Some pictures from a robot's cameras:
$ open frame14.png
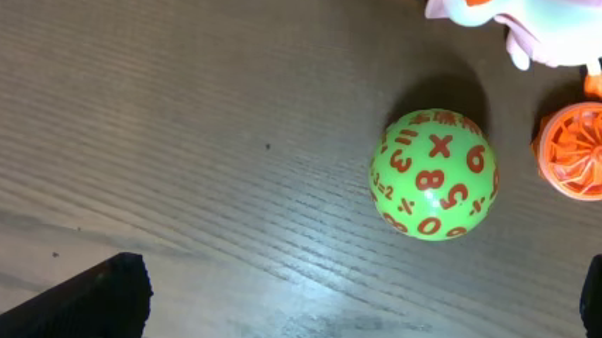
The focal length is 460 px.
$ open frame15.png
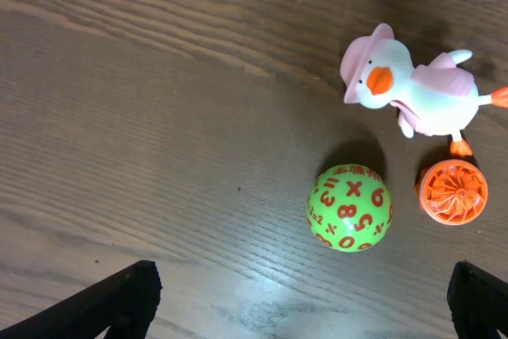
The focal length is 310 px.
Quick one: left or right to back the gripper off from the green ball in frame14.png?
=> left
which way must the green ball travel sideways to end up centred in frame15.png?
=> left
